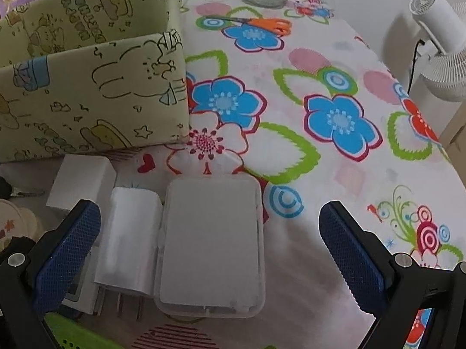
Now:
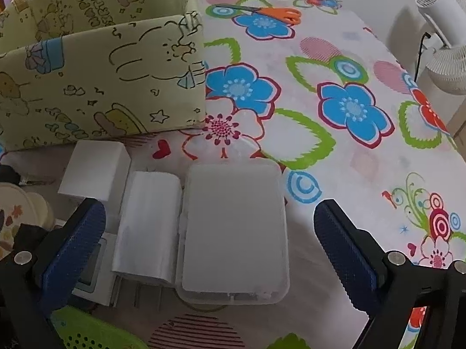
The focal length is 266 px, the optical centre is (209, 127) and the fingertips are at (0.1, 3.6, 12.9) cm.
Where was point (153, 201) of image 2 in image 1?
[133, 217]
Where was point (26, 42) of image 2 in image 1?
[16, 58]
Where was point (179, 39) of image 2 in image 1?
[158, 58]
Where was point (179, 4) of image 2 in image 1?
[164, 19]
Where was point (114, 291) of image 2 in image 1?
[98, 301]
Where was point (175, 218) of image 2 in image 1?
[154, 232]
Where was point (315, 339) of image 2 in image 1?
out of view
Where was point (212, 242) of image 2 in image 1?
[189, 257]
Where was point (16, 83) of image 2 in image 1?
[5, 99]
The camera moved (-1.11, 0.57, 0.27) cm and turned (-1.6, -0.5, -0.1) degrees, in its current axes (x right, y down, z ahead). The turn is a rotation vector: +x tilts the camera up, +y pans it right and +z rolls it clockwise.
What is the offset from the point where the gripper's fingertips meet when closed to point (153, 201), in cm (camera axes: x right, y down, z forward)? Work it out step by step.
Same point in image 1: (133, 217)
Lens distortion: too large to triangulate
Estimated depth ~ 13.1 cm
Right of the camera ~ -2.9 cm
Down from the camera ~ 3.9 cm
From the fingertips = (right, down, depth) - fingertips = (-2.9, 3.9, 13.1) - (0.1, 3.6, 12.9) = (-3.0, 0.3, 0.2) cm
Is that point where the fingertips would close? maybe
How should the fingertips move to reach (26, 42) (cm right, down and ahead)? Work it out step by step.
Same point in image 1: (16, 58)
Lens distortion: too large to triangulate
Estimated depth ~ 23.5 cm
Right of the camera ~ -20.5 cm
Down from the camera ~ -9.5 cm
From the fingertips = (right, down, depth) - fingertips = (-20.5, -9.5, 23.5) - (0.1, 3.6, 12.9) = (-20.6, -13.1, 10.6) cm
Is that point where the fingertips would close? no
